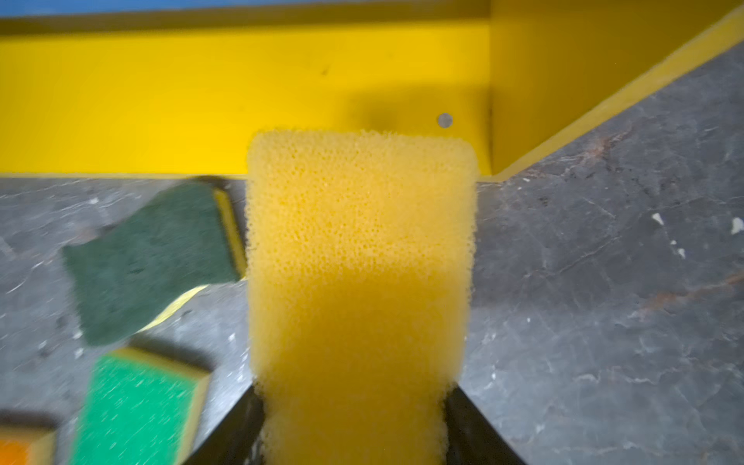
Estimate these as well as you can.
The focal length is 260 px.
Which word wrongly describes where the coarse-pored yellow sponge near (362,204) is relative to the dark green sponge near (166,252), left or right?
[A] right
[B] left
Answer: B
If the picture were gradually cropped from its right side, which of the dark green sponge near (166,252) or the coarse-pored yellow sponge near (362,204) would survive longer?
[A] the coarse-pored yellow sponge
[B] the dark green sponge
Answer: B
